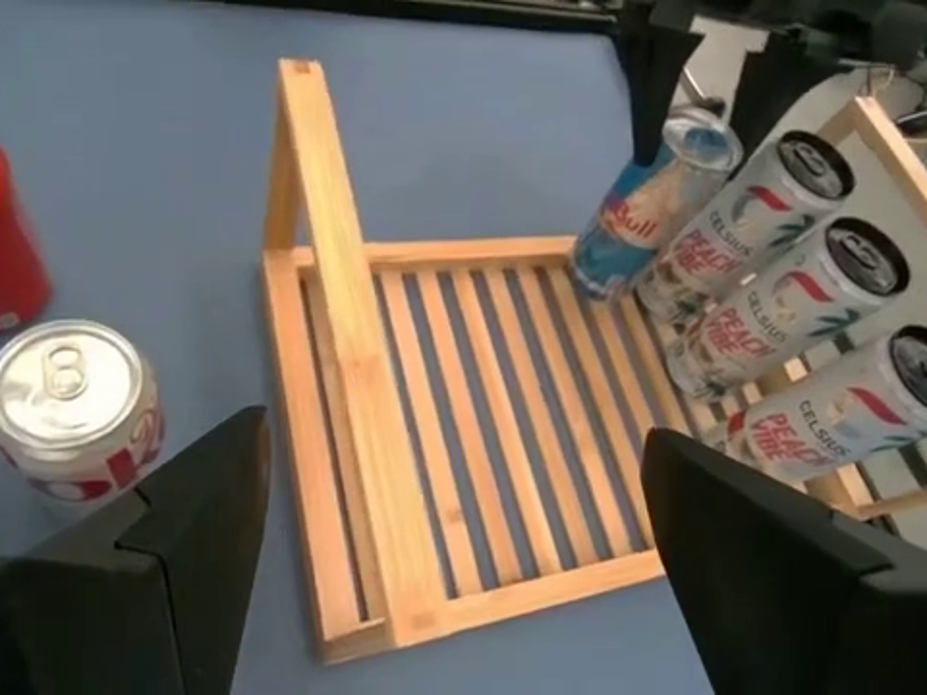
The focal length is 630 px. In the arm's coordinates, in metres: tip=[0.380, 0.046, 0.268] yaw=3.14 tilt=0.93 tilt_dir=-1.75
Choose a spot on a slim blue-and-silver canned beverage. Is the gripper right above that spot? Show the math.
Slim blue-and-silver canned beverage: pixel (638, 209)
Spot straight below the gripper: (378, 575)
Error right in the image ≈ 0.158 m
Error up in the image ≈ 0.227 m
Image right, in the arm's axes = (cos(yaw), sin(yaw)) = (cos(3.14), sin(3.14)) = (-1.000, 0.002)
Image up, in the arm's axes = (-sin(yaw), cos(yaw)) = (-0.002, -1.000)
Move = error right × image right + error up × image up = 0.158 × (-1.000, 0.002) + 0.227 × (-0.002, -1.000) = (-0.158, -0.227) m
Target = tip + move = (0.380, 0.046) + (-0.158, -0.227) = (0.222, -0.181) m
Length of the move = √((-0.158)² + (-0.227)²) = 0.277 m
Lined up (within 0.02 m)? 0.277 ≥ 0.02, so no
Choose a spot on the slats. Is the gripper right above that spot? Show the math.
Slats: pixel (562, 329)
Spot straight below the gripper: (378, 575)
Error right in the image ≈ 0.161 m
Error up in the image ≈ 0.217 m
Image right, in the arm's axes = (cos(yaw), sin(yaw)) = (cos(3.14), sin(3.14)) = (-1.000, 0.002)
Image up, in the arm's axes = (-sin(yaw), cos(yaw)) = (-0.002, -1.000)
Move = error right × image right + error up × image up = 0.161 × (-1.000, 0.002) + 0.217 × (-0.002, -1.000) = (-0.161, -0.217) m
Target = tip + move = (0.380, 0.046) + (-0.161, -0.217) = (0.219, -0.171) m
Length of the move = √((-0.161)² + (-0.217)²) = 0.270 m
Lined up (within 0.02 m)? 0.270 ≥ 0.02, so no
